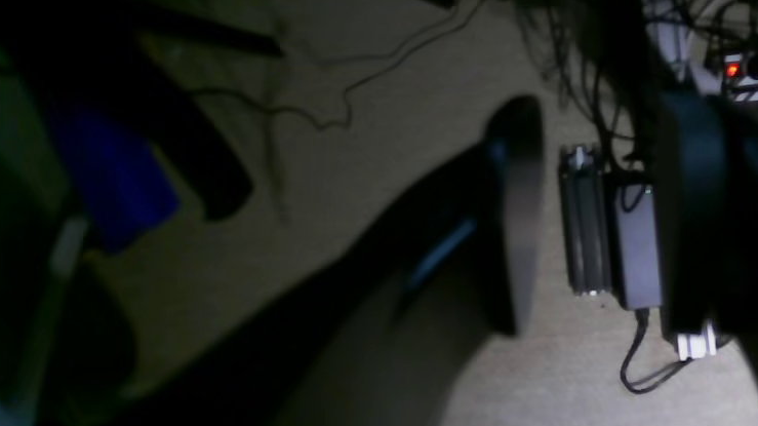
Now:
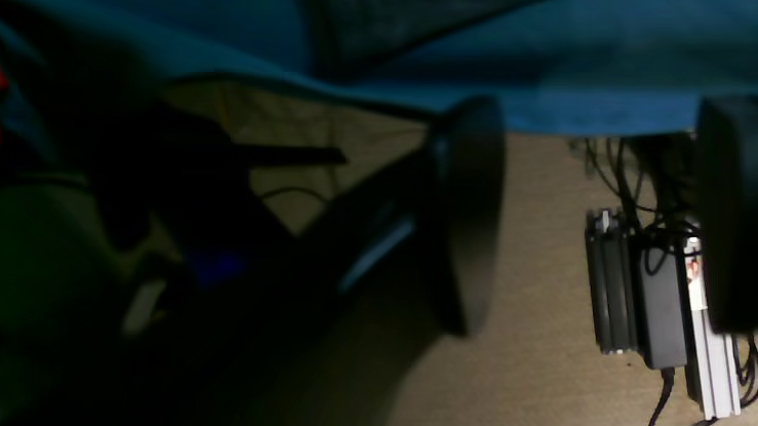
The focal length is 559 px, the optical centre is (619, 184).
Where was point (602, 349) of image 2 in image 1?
[575, 291]
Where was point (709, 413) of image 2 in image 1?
[684, 354]
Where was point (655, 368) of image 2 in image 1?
[630, 308]
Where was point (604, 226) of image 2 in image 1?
[578, 163]
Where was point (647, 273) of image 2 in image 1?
[623, 211]
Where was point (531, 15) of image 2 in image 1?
out of view
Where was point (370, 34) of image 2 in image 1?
out of view
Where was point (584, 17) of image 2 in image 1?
out of view
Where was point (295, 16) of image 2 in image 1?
out of view
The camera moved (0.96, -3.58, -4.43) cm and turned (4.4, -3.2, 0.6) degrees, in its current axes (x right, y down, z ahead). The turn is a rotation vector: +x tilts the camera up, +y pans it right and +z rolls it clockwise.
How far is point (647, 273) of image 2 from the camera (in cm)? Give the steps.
Same point in image 1: (623, 211)
Lens distortion: small
Without the rotation = (623, 211) rotated by (-4.4, 3.2, -0.6) degrees = (655, 254)
Disparity in y = 254 − 273 = -19 px
Pixels from centre = 254 − 184 = 70 px
Depth = (focal length × move down − pixels from centre × move ahead) / disparity = (559 × (-3.58) − 70 × (-4.43)) / (-19) = (-2001.22 − (-310.1)) / (-19) = -1691.12 / (-19) = 89.0 cm
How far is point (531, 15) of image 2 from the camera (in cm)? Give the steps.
Same point in image 1: out of view, so can't triangulate
Depth by eye ≈ 17.7 cm
